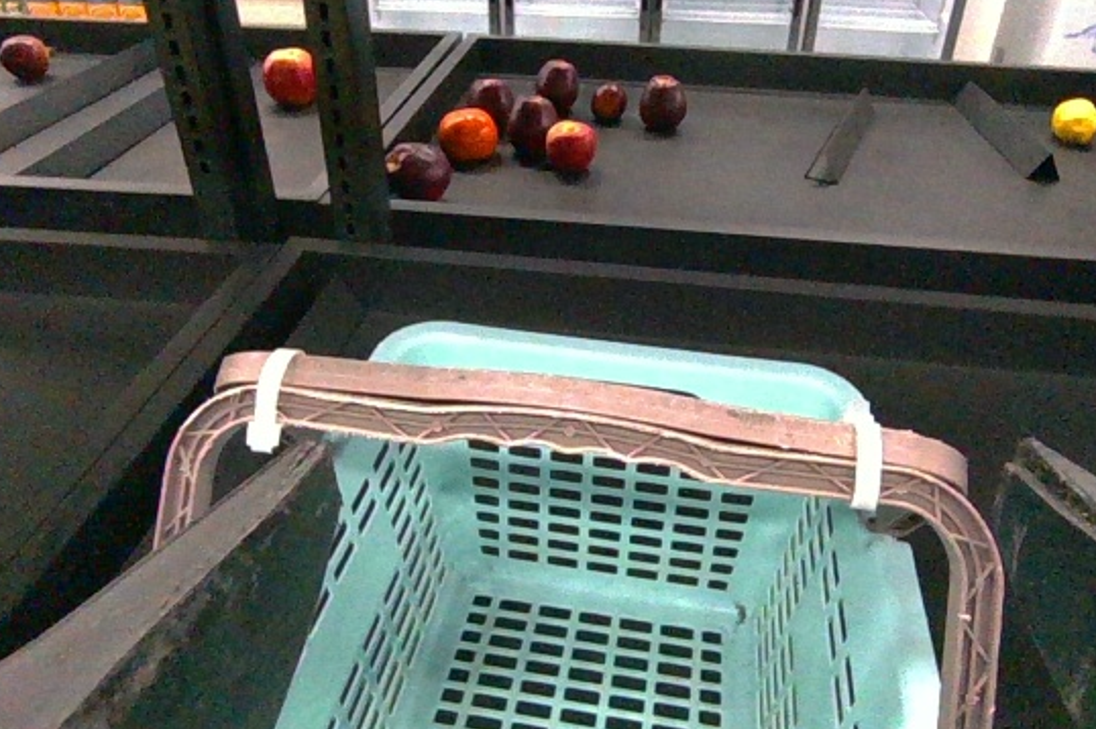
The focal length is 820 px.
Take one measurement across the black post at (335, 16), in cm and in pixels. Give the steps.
Physical size ~ 5.5 cm
Edges: (306, 21), (366, 12)
Apparent size = sqrt((366 - 306)**2 + (21 - 12)**2) = 61 px
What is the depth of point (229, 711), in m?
0.078
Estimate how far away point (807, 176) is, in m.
1.213
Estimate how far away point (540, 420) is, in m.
0.268
